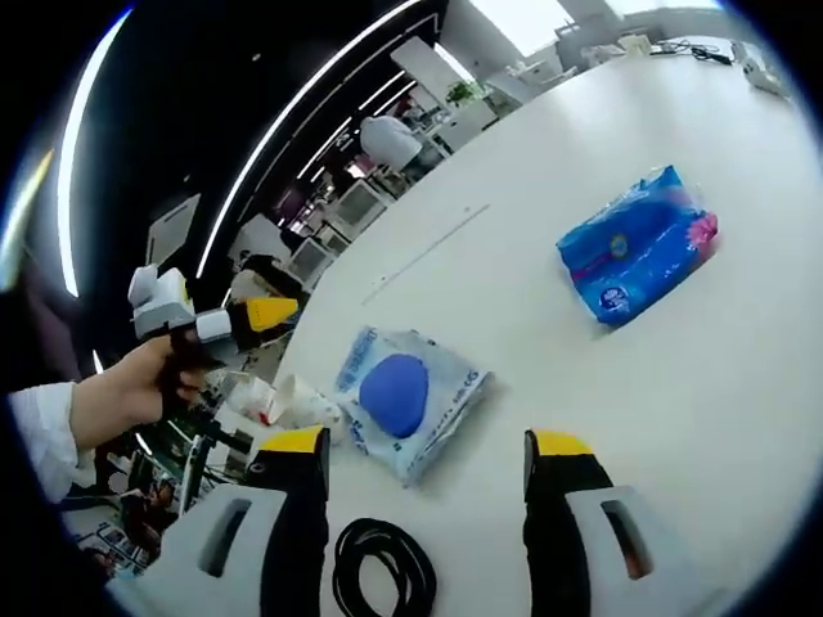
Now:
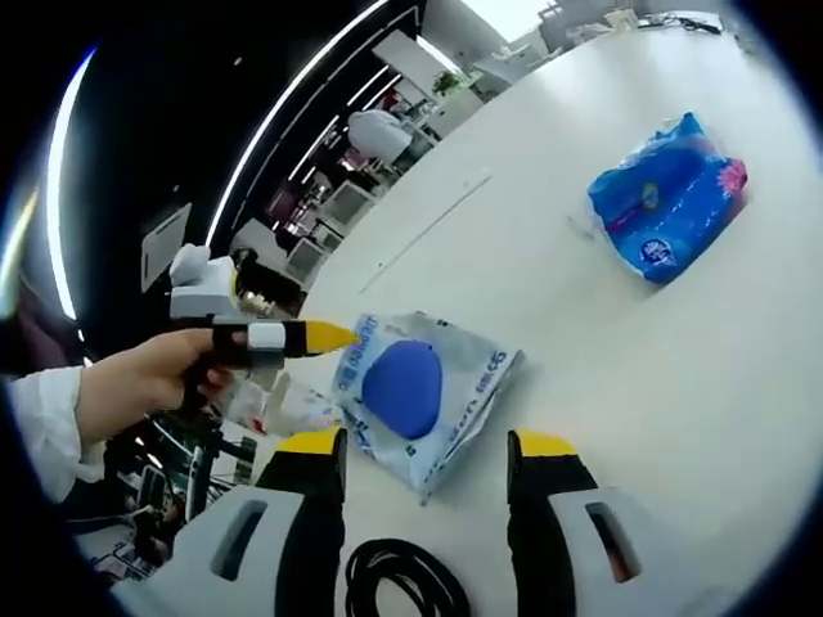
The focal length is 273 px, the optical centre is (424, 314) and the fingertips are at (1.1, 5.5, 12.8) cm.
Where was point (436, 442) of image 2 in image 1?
[418, 441]
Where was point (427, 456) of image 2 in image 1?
[410, 452]
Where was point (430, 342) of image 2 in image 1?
[420, 357]
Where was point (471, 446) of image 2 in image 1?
[444, 446]
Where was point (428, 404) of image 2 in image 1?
[415, 409]
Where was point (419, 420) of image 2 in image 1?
[406, 423]
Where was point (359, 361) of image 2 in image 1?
[358, 368]
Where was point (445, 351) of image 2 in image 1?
[432, 366]
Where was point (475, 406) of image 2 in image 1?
[450, 414]
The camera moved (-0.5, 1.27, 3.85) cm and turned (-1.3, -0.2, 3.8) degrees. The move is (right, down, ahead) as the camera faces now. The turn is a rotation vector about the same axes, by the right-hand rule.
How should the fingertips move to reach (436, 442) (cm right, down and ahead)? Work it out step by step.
Match in image 1: (418, 441)
Lens distortion: small
With the camera's turn undone = (418, 441) rotated by (1.3, 0.2, -3.8) degrees = (427, 434)
Disparity in x = 427 − 436 = -9 px, too small to triangulate
Depth by eye ≈ 16.3 cm
Right of the camera ≈ 0.8 cm
Down from the camera ≈ 8.4 cm
From the fingertips = (right, down, depth) − fingertips = (0.8, 8.4, 16.3) − (1.1, 5.5, 12.8) = (-0.3, 2.9, 3.5) cm
Would closing now pinch that exact spot? no
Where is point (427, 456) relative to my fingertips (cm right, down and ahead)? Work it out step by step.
Match in image 1: (410, 452)
Lens distortion: too large to triangulate
Depth by eye ≈ 16.0 cm
Right of the camera ≈ 0.2 cm
Down from the camera ≈ 9.3 cm
From the fingertips = (right, down, depth) − fingertips = (0.2, 9.3, 16.0) − (1.1, 5.5, 12.8) = (-0.9, 3.8, 3.2) cm
Would closing now pinch that exact spot? no
